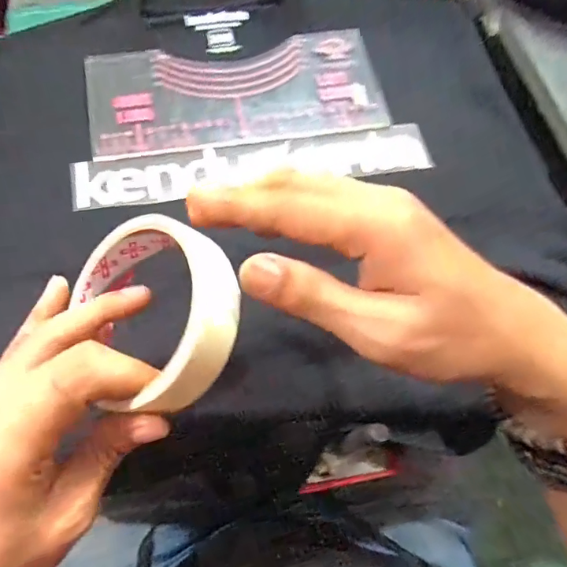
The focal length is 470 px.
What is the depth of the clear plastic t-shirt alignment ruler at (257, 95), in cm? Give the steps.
Edges: (86, 106), (375, 75)
True size: about 26.0 cm
Apparent size = sqrt((375 - 86)^2 + (106 - 75)^2) = 291 px
Depth = focal length * true size / apparent size = 470 * 26.0 / 291 = 42.0 cm
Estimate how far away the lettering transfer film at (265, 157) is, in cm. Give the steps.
Edges: (72, 187), (426, 145)
True size: about 29.8 cm
Apparent size = sqrt((426 - 72)^2 + (187 - 145)^2) = 356 px
Depth = focal length * true size / apparent size = 470 * 29.8 / 356 = 39.3 cm
